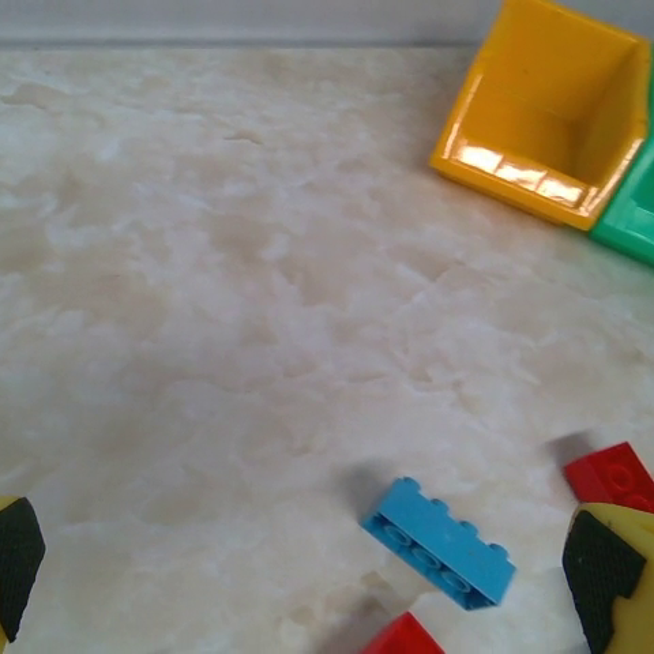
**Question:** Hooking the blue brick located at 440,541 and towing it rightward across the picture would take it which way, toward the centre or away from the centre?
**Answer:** Away from the centre

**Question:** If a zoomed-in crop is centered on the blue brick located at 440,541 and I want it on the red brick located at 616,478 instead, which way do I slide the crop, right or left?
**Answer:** Right

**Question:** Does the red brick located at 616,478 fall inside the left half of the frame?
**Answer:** No

